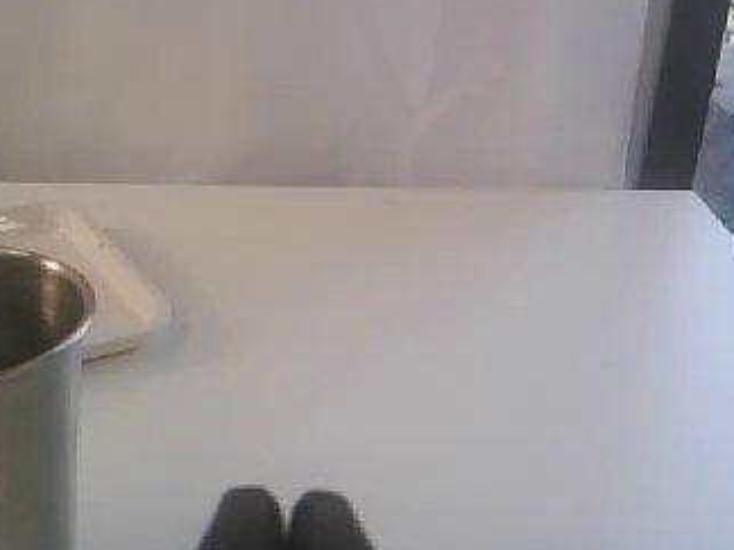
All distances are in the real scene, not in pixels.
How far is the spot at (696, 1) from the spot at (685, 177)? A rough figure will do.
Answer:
168mm
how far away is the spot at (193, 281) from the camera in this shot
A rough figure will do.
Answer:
620mm
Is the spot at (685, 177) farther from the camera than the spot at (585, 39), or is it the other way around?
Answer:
the spot at (685, 177)
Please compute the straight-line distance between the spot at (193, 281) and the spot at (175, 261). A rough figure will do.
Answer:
29mm
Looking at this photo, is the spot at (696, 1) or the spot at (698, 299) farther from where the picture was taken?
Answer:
the spot at (696, 1)
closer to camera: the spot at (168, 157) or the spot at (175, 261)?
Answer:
the spot at (175, 261)
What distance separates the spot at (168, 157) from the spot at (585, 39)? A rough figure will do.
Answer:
281mm
